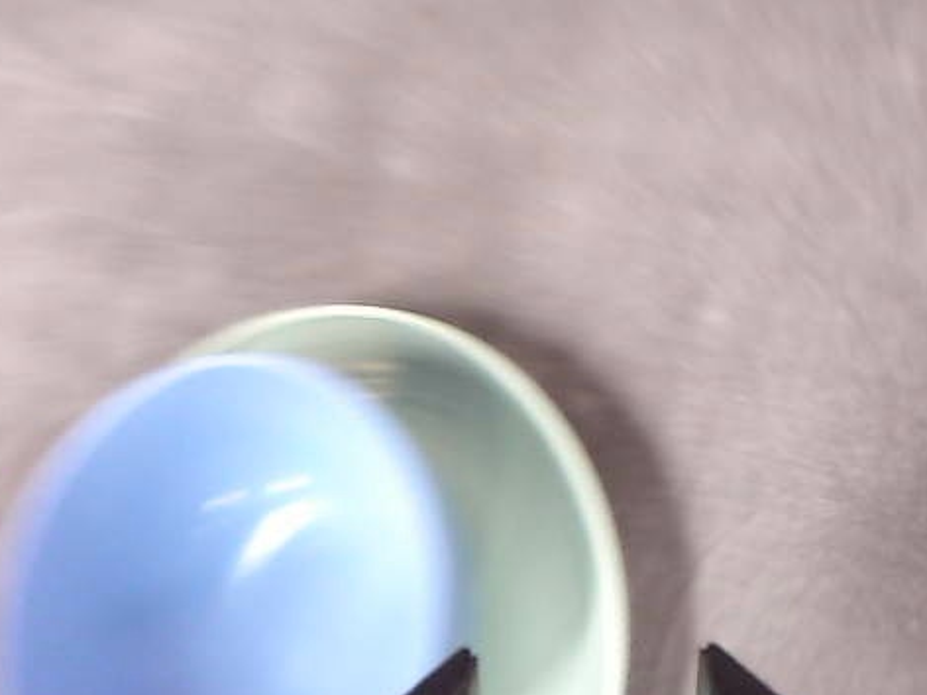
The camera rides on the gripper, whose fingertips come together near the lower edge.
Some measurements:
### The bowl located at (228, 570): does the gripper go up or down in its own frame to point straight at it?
Down

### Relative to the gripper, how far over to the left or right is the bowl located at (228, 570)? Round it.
Left: 11 cm

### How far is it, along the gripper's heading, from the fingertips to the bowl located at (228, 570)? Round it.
14 cm

